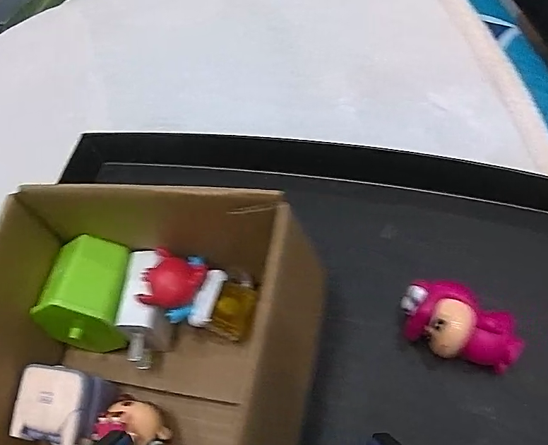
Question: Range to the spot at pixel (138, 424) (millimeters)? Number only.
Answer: 253

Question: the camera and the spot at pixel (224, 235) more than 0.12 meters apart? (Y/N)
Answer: Y

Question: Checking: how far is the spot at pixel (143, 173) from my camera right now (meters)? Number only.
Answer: 0.384

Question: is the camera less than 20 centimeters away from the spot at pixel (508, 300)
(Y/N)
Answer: N

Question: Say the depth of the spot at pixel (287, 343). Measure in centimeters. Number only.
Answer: 22.1

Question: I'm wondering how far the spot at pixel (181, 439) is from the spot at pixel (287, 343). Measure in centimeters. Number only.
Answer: 10.3

